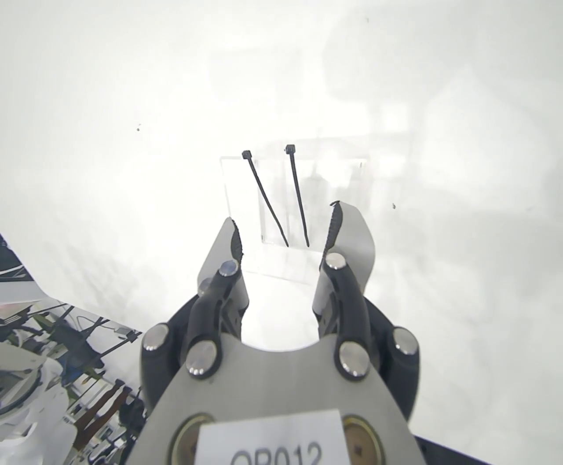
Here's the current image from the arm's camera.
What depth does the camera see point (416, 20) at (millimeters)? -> 99 mm
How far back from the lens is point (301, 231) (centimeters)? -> 17.6 cm
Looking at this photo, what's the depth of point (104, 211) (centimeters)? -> 26.3 cm
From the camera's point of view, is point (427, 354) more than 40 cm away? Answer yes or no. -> no
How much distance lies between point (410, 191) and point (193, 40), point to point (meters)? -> 0.183 m
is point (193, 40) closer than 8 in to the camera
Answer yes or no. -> yes
